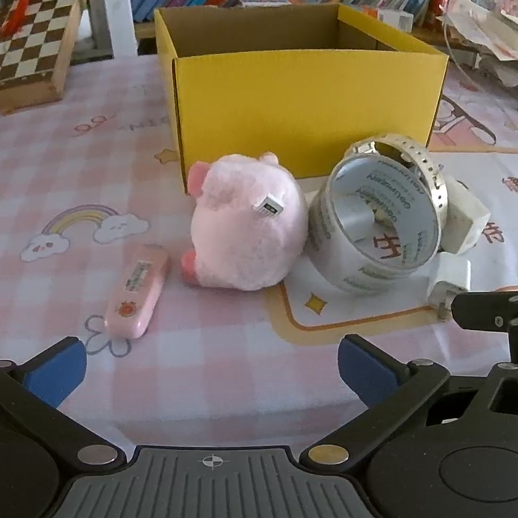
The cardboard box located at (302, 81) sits 27.0 centimetres from the camera.
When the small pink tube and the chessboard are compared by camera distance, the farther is the chessboard.
